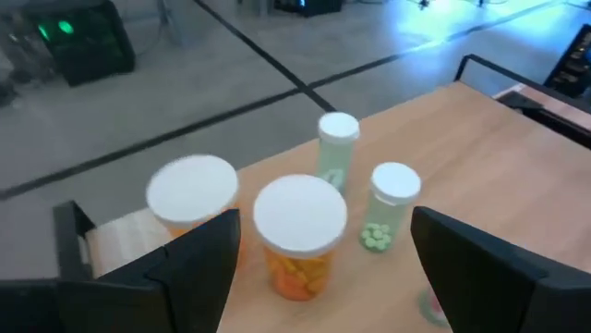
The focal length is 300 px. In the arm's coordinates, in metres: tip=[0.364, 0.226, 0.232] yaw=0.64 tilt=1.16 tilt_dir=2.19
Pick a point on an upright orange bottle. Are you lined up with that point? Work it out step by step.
Upright orange bottle: pixel (297, 238)
Where the gripper would land if it went straight down: (318, 264)
Offset right in the picture ≈ -0.010 m
Offset up in the picture ≈ 0.009 m
Picture right, in the arm's axes = (cos(yaw), sin(yaw)) = (cos(0.64), sin(0.64)) = (0.802, 0.597)
Picture up, in the arm's axes = (-sin(yaw), cos(yaw)) = (-0.597, 0.802)
Move = offset right * picture right + offset up * picture up = -0.010 * (0.802, 0.597) + 0.009 * (-0.597, 0.802) = (-0.013, 0.001) m
Goal = tip + move = (0.364, 0.226) + (-0.013, 0.001) = (0.351, 0.227) m
Distance to move = sqrt((-0.013)^2 + 0.001^2) = 0.013 m
Lined up (within 0.02 m)? 0.013 < 0.02, so yes
